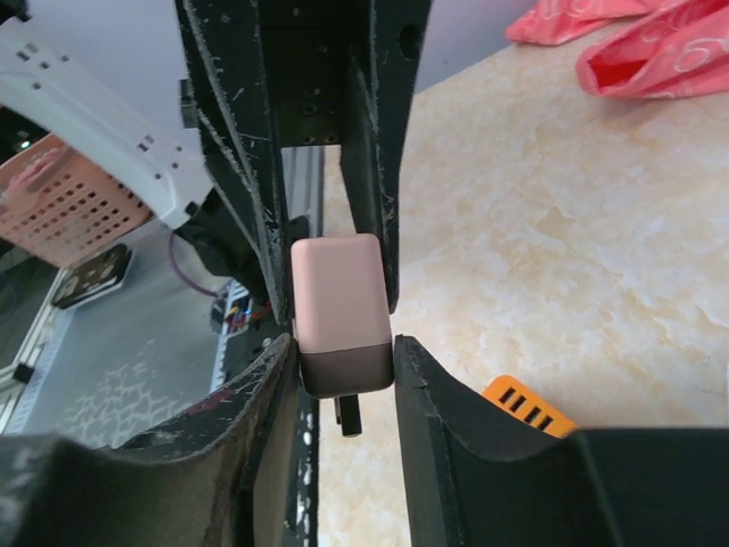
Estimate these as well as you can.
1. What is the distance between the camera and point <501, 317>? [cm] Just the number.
40
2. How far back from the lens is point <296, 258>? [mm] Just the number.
136
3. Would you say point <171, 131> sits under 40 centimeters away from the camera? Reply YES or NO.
NO.
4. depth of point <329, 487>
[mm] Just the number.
390
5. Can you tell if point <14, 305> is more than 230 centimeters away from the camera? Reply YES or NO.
YES.
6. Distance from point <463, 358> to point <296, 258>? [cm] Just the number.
29
